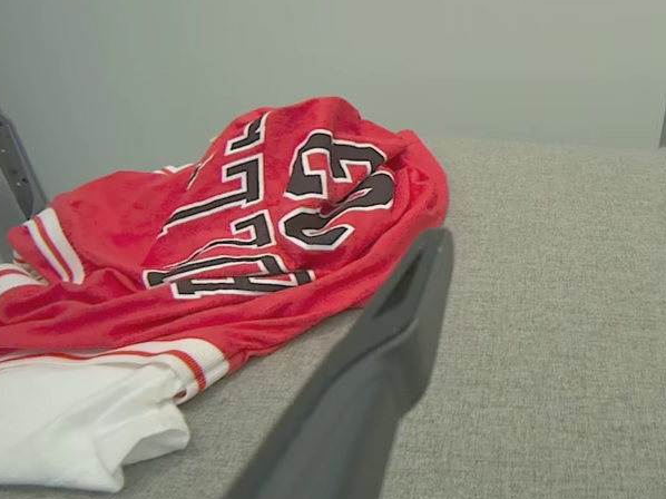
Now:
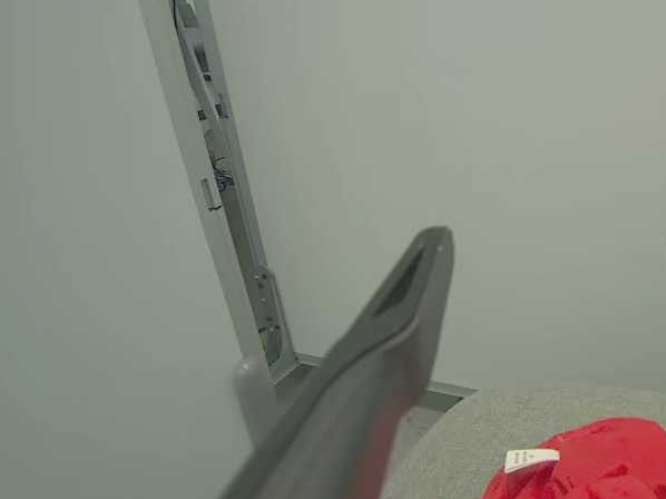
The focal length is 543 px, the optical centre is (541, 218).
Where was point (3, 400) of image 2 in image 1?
out of view
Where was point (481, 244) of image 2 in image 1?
[237, 62]
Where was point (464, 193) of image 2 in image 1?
[212, 8]
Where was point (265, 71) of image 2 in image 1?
out of view
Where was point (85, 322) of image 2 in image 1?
out of view
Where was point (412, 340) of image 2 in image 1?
on the gripper
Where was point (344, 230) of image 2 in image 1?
[86, 59]
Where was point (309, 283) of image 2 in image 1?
[55, 125]
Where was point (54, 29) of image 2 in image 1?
out of view
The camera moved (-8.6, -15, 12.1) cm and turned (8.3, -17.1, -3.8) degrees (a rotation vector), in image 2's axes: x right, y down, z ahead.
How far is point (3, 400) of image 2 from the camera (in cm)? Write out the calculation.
In image 1: out of view, so can't triangulate
Depth ≈ 40.3 cm
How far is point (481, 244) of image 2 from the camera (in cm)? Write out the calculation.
In image 1: (237, 62)
Lens distortion: small
Without the rotation = (237, 62) rotated by (-8.3, 17.1, 3.8) degrees = (437, 144)
Parallax in y = 144 - 244 = -100 px
Pixels from centre = 144 - 218 = -74 px
Depth = (focal length × move down - pixels from centre × move ahead) / parallax = (543 × (-15) - (-74) × 12.1) / (-100) = (-8145 - (-895.4)) / (-100) = -7249.6 / (-100) = 72.5 cm
